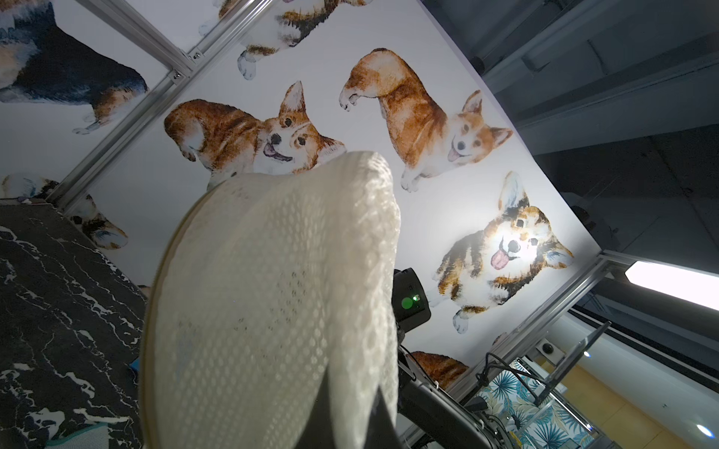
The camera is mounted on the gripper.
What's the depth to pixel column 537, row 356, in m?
0.676 meters.
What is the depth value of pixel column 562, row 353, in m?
0.629 meters.
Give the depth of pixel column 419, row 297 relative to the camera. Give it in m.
0.372 meters.
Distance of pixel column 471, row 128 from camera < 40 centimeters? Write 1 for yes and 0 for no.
0
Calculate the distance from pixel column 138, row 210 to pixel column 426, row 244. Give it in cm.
73.9 centimeters.
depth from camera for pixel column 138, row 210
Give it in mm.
630 millimeters.
